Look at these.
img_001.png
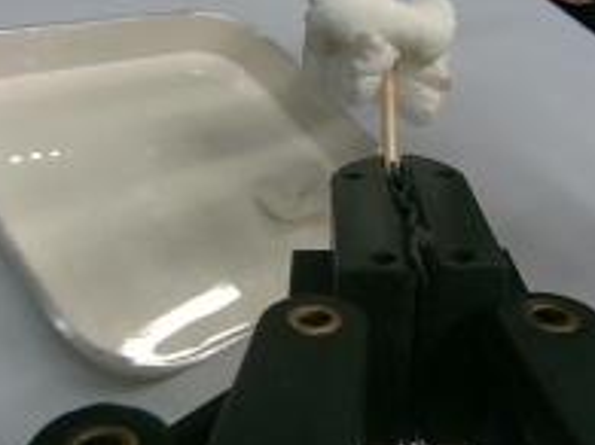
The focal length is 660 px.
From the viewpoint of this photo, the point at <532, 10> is 0.498 metres away.
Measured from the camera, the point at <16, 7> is 0.292 metres away.
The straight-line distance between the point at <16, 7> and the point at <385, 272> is 0.272 metres.
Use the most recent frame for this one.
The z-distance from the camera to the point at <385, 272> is 0.077 metres.
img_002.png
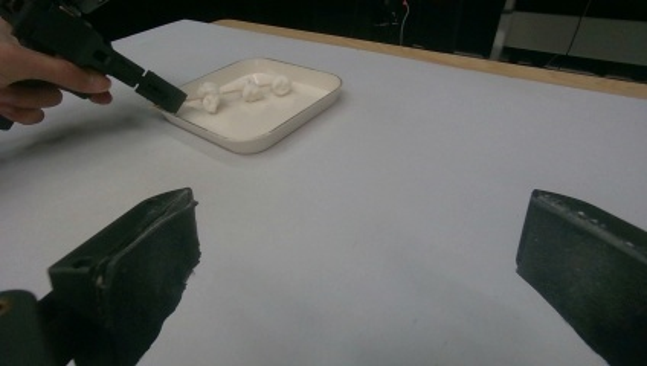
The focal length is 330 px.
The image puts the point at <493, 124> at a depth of 0.297 metres.
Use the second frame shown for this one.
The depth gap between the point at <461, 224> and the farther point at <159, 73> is 0.227 metres.
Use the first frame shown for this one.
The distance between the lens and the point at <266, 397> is 0.061 metres.
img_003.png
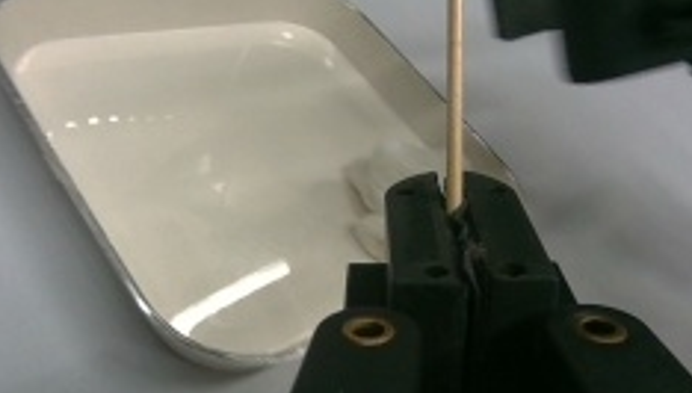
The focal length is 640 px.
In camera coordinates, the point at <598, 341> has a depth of 0.069 metres.
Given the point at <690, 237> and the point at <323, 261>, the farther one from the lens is the point at <690, 237>.
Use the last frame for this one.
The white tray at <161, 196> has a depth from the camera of 0.201 metres.
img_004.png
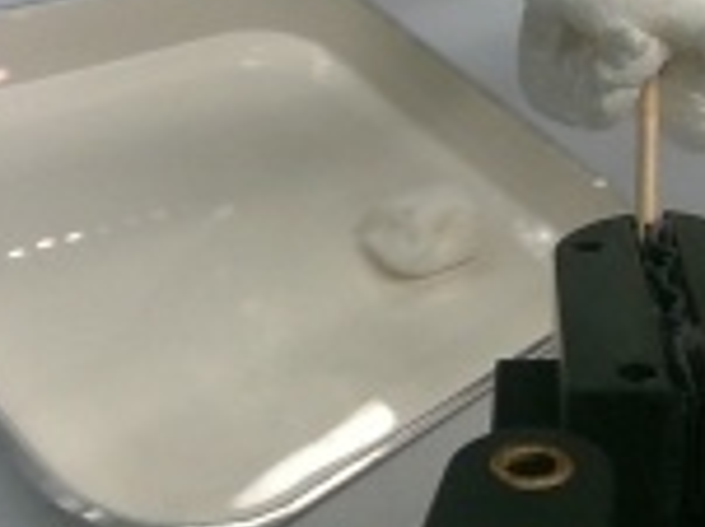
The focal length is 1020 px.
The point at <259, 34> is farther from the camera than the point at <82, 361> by 0.092 metres.
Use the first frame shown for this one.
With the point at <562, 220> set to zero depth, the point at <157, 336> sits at -0.115 metres.
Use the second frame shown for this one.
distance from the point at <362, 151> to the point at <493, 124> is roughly 0.126 metres
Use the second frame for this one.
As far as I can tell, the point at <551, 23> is 1.371 metres from the camera.
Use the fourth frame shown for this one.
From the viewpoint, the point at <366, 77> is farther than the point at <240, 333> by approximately 0.073 metres.
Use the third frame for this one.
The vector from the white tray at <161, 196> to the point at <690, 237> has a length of 0.246 metres.
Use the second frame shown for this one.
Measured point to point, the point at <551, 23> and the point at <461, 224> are 1.605 metres apart.
